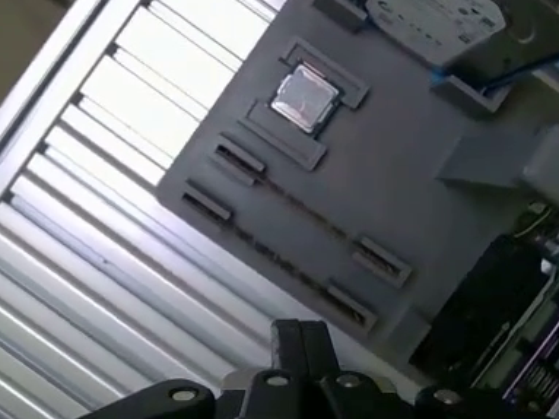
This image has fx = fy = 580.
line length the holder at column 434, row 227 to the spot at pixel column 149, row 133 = 0.193 metres
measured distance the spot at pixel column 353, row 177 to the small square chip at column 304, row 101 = 0.059 metres
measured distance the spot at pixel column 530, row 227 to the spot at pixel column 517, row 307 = 0.055 metres
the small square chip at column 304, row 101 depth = 0.354 metres
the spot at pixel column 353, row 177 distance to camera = 0.371 metres
